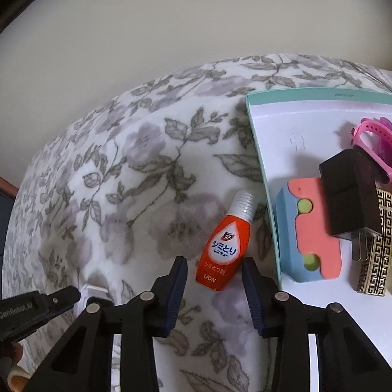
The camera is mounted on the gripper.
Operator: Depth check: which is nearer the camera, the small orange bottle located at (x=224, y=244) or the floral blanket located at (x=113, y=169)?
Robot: The small orange bottle
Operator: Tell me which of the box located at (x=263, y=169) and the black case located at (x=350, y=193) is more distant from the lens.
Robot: The box
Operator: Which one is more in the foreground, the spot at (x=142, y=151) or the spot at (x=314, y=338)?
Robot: The spot at (x=314, y=338)
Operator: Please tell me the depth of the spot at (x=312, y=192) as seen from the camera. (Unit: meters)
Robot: 0.104 metres
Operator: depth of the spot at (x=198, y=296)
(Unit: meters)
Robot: 0.124 metres
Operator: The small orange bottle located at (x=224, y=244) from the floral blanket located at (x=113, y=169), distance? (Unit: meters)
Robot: 0.179 metres
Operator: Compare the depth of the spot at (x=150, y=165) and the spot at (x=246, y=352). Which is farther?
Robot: The spot at (x=150, y=165)
